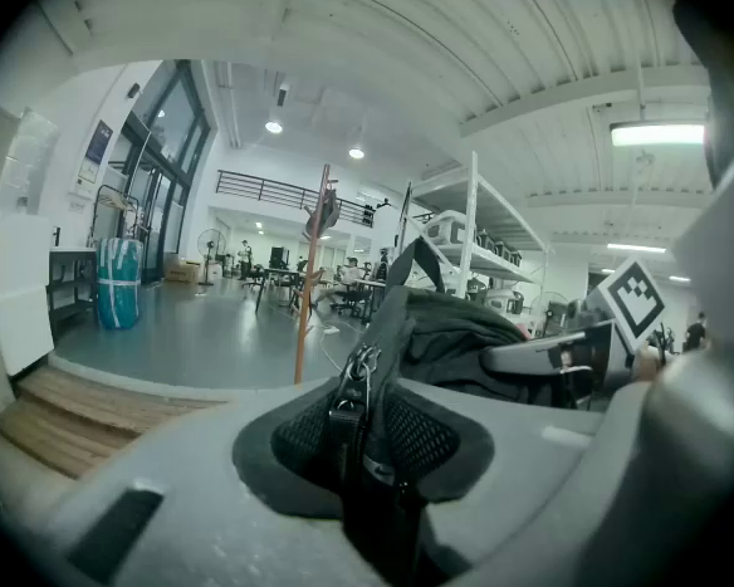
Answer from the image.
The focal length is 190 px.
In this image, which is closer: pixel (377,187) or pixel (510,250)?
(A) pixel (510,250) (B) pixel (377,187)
A

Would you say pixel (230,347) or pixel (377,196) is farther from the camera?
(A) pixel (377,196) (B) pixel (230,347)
A

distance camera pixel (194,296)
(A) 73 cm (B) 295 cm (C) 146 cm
B

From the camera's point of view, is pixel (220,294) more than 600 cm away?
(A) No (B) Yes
A

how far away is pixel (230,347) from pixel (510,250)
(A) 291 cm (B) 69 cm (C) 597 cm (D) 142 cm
A

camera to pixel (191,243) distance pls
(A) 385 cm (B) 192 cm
A

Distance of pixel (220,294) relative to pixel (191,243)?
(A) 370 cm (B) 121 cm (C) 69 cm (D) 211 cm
D

